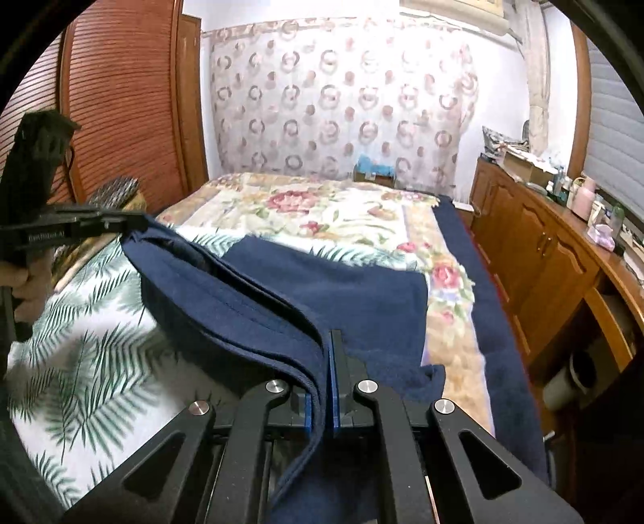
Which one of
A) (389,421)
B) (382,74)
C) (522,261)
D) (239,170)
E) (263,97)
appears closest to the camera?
(389,421)

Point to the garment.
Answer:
[322,294]

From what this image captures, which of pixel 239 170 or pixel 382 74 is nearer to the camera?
pixel 382 74

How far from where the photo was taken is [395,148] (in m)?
1.801

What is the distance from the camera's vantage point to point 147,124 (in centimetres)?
85.0

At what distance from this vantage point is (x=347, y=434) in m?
0.069

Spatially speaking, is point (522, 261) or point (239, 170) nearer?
point (522, 261)

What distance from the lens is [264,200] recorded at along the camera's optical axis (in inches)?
50.27

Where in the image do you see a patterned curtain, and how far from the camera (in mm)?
(342, 100), 1636 mm

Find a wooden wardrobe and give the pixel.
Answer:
(120, 100)

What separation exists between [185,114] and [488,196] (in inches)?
84.47

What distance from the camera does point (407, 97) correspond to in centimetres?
150.5

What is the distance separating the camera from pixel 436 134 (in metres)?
1.627

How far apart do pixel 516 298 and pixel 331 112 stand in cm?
188.9

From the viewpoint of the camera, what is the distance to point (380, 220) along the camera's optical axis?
1129 mm

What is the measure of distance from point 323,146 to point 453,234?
137.4 centimetres

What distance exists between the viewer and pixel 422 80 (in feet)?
4.509

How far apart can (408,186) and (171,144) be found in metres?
1.816

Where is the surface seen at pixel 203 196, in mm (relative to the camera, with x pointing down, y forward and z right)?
(-437, 1234, -644)

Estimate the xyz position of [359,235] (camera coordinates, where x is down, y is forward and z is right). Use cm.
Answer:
(-16.6, 102.1, 16.4)
